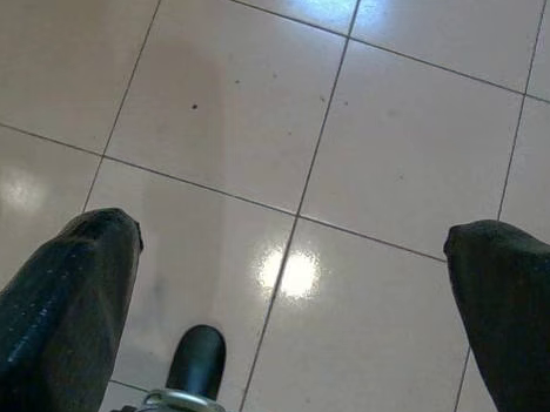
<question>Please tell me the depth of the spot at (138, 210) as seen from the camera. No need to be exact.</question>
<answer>674 mm</answer>
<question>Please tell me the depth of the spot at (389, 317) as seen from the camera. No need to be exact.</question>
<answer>708 mm</answer>
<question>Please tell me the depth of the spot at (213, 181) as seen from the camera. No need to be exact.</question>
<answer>699 mm</answer>
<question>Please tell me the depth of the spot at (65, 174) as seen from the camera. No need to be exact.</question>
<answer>665 mm</answer>
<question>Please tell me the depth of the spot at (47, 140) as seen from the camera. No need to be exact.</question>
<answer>668 mm</answer>
